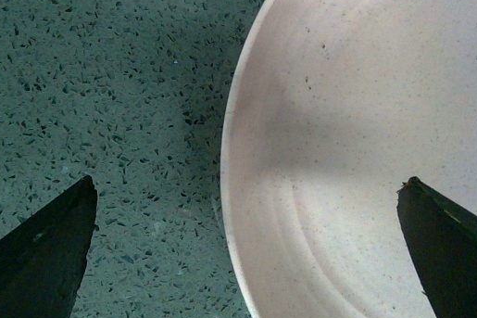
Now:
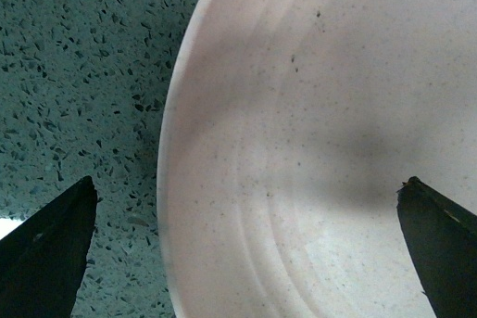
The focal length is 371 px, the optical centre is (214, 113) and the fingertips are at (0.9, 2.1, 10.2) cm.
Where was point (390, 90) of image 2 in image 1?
[380, 101]
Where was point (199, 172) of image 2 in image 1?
[243, 167]
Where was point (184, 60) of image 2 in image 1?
[237, 86]
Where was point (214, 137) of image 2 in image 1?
[252, 140]
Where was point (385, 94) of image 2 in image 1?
[377, 104]
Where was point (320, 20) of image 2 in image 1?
[325, 51]
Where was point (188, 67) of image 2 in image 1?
[240, 89]
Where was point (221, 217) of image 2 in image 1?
[259, 204]
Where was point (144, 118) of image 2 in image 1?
[193, 130]
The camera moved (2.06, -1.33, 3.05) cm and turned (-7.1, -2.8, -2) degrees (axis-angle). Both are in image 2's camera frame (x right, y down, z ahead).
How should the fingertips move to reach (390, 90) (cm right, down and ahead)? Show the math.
In image 1: (380, 101)
Lens distortion: small
With the camera's turn undone = (380, 101) rotated by (7.1, 2.8, 2) degrees = (405, 60)
Disparity in y = 60 - 90 = -30 px
Pixels from centre = 60 - 113 = -53 px
Depth = (focal length × move down - pixels from centre × move ahead) / disparity = (371 × (-1.33) - (-53) × 3.05) / (-30) = (-493.43 - (-161.65)) / (-30) = -331.78 / (-30) = 11.1 cm
Right of the camera = (x - centre x) × depth / focal length = (390 - 214) × 11.1 / 371 = 5.3 cm
Down from the camera = (y - centre y) × depth / focal length = (90 - 113) × 11.1 / 371 = -0.7 cm
From the fingertips = (right, down, depth) - fingertips = (5.3, -0.7, 11.1) - (0.9, 2.1, 10.2) = (4.4, -2.8, 0.9) cm
Would closing now pinch that exact spot? no
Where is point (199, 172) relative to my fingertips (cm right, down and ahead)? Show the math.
In image 1: (243, 167)
Lens distortion: small
With the camera's turn undone = (243, 167) rotated by (7.1, 2.8, 2) degrees = (260, 122)
Disparity in x = 260 - 199 = 61 px
Pixels from centre = 260 - 214 = 46 px
Depth = (focal length × move right - pixels from centre × move ahead) / disparity = (371 × 2.06 - 46 × 3.05) / 61 = (764.26 - 140.3) / 61 = 623.96 / 61 = 10.2 cm
Right of the camera = (x - centre x) × depth / focal length = (199 - 214) × 10.2 / 371 = -0.4 cm
Down from the camera = (y - centre y) × depth / focal length = (172 - 113) × 10.2 / 371 = 1.6 cm
From the fingertips = (right, down, depth) - fingertips = (-0.4, 1.6, 10.2) - (0.9, 2.1, 10.2) = (-1.3, -0.5, 0.0) cm
Would closing now pinch that exact spot? yes
